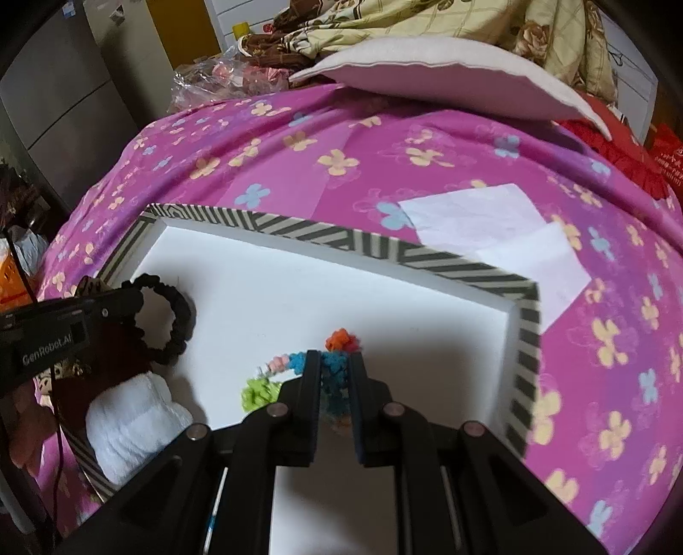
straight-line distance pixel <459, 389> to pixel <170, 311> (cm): 21.1
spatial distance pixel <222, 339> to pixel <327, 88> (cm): 44.2
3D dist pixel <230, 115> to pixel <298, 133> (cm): 26.6
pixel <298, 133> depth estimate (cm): 27.7
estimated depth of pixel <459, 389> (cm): 12.3
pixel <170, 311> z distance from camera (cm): 18.3
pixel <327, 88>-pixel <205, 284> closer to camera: pixel <205, 284>
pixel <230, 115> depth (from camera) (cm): 41.3
